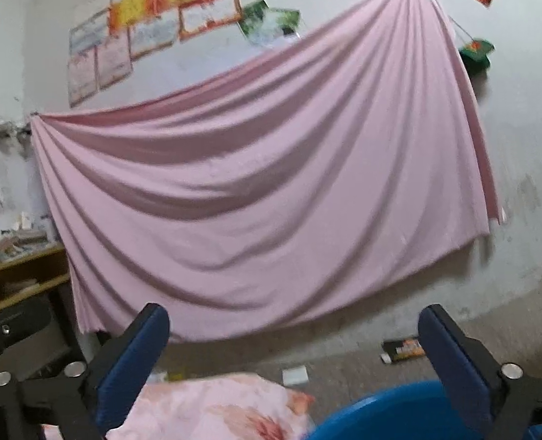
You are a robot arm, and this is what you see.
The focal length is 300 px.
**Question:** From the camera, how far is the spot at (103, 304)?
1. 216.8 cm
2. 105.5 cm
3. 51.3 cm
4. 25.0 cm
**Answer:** 2

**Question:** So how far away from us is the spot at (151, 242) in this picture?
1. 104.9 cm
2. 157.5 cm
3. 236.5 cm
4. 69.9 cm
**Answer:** 1

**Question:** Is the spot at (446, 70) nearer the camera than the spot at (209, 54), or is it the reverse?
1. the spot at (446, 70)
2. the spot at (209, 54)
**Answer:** 1

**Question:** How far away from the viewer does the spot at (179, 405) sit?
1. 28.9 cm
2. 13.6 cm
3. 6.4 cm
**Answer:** 1

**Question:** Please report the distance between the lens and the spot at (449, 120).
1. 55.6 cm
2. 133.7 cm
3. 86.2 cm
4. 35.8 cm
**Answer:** 3

